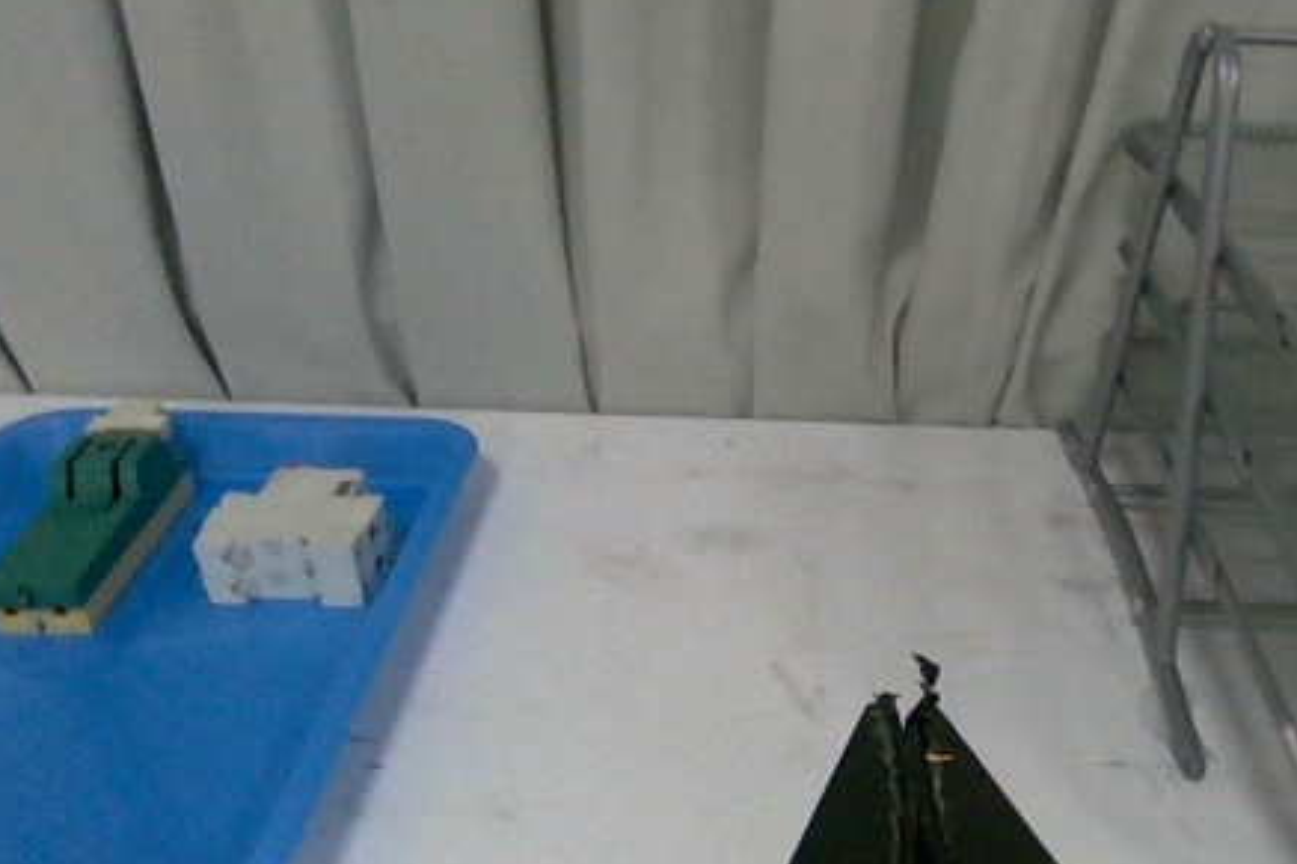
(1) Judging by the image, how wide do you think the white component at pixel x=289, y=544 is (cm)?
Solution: 8
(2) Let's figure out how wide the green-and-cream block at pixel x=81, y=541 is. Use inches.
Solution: 2
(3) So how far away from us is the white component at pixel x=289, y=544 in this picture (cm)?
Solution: 54
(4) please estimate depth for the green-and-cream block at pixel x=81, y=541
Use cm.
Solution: 55
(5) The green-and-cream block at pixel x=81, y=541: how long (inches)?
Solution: 5
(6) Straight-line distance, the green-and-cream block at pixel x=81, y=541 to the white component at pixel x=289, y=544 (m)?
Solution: 0.10
